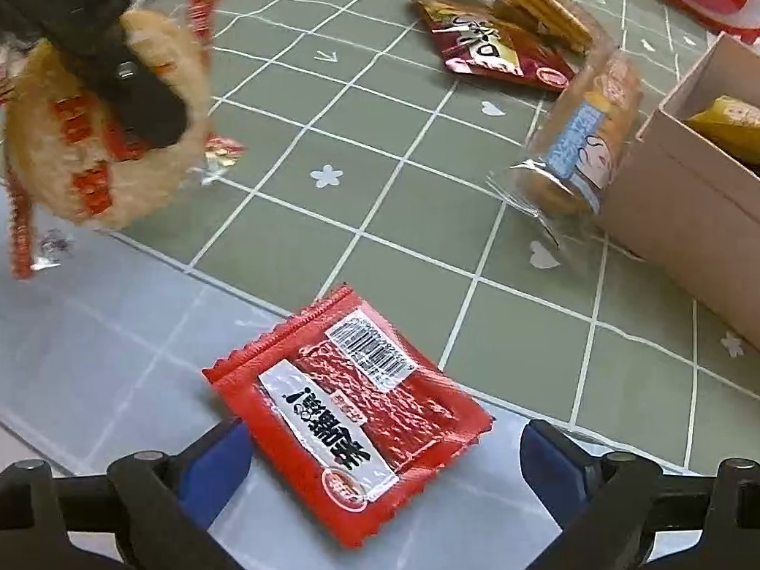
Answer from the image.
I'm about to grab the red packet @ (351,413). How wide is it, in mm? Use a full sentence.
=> The width of the red packet @ (351,413) is 70 mm.
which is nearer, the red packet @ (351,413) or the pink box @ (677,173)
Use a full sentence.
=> Measured from the camera, the closer of the red packet @ (351,413) and the pink box @ (677,173) is the red packet.
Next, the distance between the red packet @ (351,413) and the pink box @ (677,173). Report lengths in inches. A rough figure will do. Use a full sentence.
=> The segment joining the red packet @ (351,413) and the pink box @ (677,173) has a length of 6 in.
